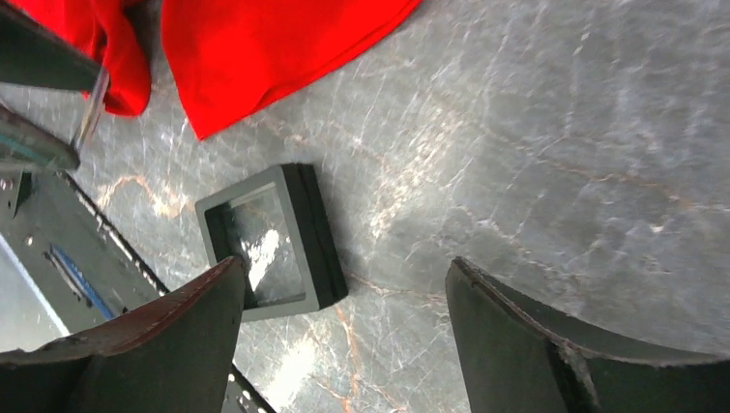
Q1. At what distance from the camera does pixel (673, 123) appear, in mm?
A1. 137 mm

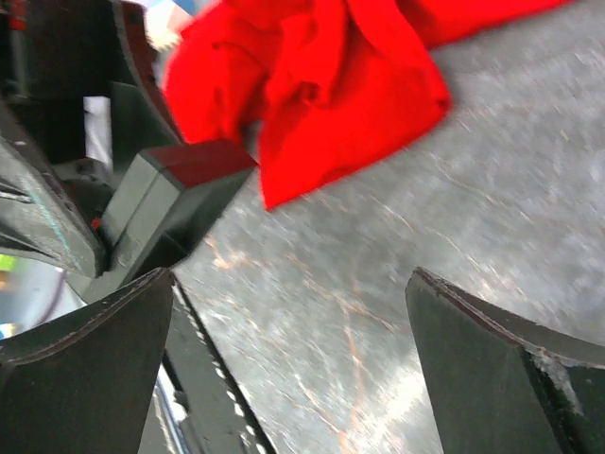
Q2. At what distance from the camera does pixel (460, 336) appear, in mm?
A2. 101 mm

